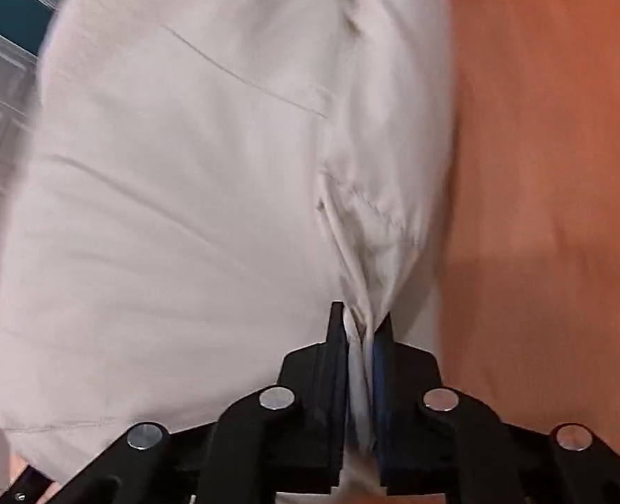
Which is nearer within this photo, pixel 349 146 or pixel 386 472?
pixel 386 472

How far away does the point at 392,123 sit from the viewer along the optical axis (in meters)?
0.133

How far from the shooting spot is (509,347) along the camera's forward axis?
112mm

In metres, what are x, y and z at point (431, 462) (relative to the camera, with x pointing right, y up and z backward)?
(0.020, -0.038, -0.068)

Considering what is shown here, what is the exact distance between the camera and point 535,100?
0.420 feet

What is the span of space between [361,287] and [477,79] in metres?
0.098

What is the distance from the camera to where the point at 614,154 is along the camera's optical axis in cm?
10.2

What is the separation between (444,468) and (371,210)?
78 mm

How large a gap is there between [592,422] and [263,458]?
0.084m

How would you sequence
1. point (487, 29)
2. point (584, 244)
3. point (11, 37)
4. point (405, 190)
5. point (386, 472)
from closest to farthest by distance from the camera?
1. point (386, 472)
2. point (584, 244)
3. point (405, 190)
4. point (487, 29)
5. point (11, 37)

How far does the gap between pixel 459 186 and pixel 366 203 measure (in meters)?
0.039

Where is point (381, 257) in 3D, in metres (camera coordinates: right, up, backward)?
(0.020, -0.002, -0.122)

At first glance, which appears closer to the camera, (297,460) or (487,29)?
(297,460)

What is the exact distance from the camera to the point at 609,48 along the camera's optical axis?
4.30 inches

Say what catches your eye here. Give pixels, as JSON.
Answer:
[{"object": "jacket", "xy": [194, 183]}]

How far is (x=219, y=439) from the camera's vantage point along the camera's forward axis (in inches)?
2.75

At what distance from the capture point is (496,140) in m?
0.136

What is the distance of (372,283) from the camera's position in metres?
0.118
